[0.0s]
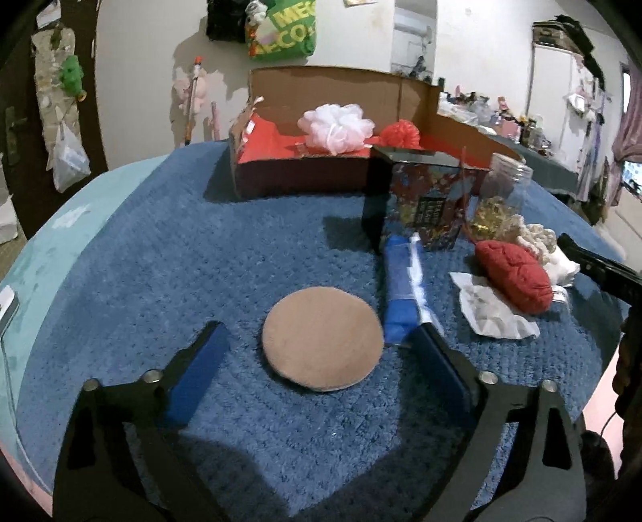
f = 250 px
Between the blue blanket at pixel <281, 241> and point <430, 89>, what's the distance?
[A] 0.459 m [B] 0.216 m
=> A
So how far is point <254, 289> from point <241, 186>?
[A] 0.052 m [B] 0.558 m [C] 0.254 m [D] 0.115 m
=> D
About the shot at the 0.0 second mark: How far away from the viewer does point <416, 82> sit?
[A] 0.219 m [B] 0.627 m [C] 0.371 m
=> C
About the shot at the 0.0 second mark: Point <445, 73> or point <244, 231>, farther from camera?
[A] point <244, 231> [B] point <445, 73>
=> B
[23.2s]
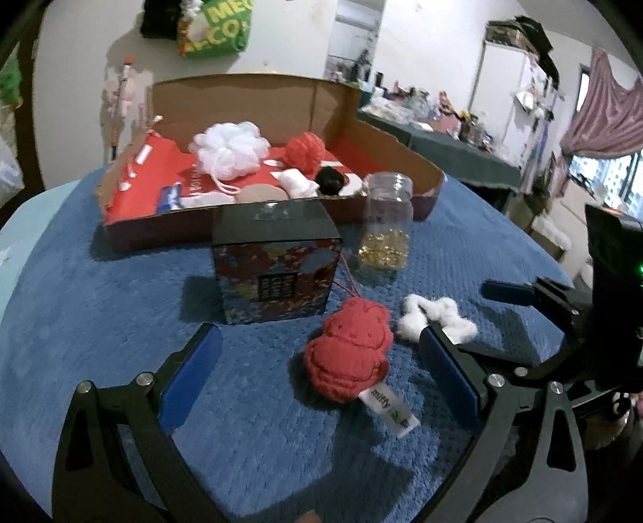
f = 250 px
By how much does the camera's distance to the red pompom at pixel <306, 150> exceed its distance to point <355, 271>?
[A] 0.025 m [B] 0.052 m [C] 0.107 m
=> C
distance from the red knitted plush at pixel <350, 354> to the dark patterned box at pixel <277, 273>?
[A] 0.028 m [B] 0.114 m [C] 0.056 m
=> C
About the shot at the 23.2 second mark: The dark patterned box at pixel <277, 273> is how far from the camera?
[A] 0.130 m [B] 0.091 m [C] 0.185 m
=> A
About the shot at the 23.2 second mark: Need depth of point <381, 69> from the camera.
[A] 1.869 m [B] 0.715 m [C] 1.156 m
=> C
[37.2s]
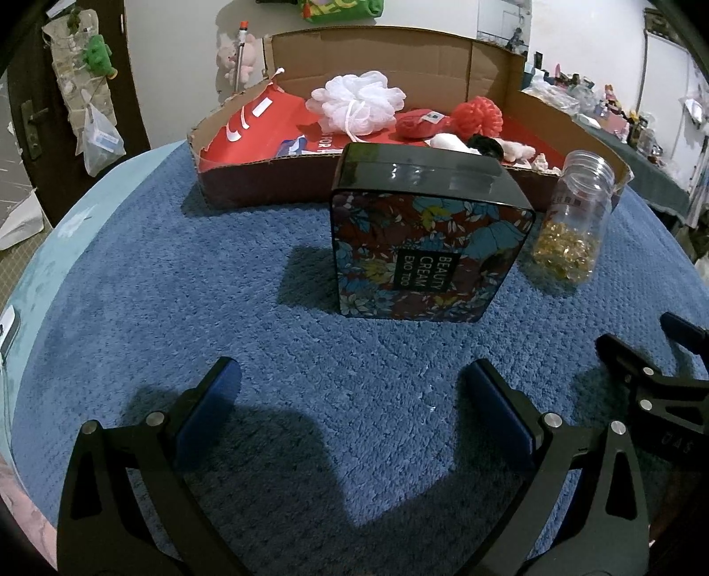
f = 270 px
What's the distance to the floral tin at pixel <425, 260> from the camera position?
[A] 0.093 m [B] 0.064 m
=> A
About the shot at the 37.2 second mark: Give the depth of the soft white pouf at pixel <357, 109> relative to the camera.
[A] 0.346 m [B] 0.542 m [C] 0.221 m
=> C
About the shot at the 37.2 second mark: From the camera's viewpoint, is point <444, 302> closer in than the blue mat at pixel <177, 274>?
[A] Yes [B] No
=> A
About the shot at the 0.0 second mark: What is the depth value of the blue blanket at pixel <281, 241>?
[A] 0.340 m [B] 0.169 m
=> B
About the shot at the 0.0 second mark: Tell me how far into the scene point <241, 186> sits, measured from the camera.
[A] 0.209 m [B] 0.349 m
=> A
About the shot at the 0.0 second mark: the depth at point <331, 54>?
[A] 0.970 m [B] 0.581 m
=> A
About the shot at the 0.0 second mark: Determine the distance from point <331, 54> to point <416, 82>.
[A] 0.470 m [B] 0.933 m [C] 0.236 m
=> B
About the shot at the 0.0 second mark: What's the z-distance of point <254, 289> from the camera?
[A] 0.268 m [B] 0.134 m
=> B
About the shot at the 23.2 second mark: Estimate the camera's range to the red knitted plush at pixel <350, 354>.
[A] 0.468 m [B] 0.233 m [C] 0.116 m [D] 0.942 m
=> C
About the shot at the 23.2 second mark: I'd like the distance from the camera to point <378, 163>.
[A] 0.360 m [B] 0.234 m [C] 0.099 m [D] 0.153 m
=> A
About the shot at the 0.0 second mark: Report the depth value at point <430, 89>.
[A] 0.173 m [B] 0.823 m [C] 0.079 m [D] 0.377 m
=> D
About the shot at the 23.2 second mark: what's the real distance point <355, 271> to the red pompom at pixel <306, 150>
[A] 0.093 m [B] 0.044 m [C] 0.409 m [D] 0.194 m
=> D
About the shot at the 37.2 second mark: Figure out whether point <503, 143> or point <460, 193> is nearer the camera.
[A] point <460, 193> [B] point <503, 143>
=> A
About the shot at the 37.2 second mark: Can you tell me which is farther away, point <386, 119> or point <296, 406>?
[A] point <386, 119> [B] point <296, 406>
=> A
